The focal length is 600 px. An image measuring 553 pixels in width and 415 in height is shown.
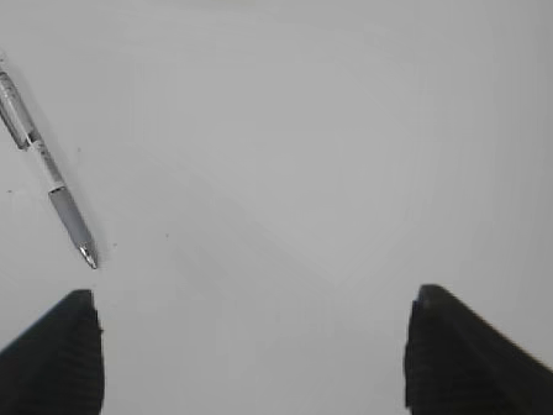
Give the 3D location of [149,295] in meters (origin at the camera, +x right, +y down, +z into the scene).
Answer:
(-0.082, 0.057, 0.393)

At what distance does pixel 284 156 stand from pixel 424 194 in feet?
0.332

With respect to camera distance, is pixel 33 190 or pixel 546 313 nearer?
pixel 33 190

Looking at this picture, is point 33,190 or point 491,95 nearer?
point 33,190

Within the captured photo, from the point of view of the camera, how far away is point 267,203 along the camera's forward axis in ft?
1.342

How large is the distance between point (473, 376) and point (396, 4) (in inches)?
15.28

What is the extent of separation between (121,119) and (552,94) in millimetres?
308

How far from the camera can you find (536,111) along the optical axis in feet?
1.454

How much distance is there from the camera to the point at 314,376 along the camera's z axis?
404 mm

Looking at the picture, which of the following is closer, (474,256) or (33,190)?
(33,190)

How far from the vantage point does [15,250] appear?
382 mm

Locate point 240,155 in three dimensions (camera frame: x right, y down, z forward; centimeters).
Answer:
(-2.5, -3.6, 40.9)

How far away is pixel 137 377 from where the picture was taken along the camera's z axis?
387 millimetres

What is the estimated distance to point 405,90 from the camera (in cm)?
43.0

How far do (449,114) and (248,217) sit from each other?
0.162 m

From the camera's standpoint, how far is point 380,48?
0.430m

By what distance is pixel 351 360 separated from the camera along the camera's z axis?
409mm

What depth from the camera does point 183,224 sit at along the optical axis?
1.311 feet

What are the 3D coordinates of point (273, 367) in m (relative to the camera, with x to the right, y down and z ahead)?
(-0.002, 0.104, 0.401)

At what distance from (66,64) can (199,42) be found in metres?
0.090

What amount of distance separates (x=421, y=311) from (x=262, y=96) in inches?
12.58
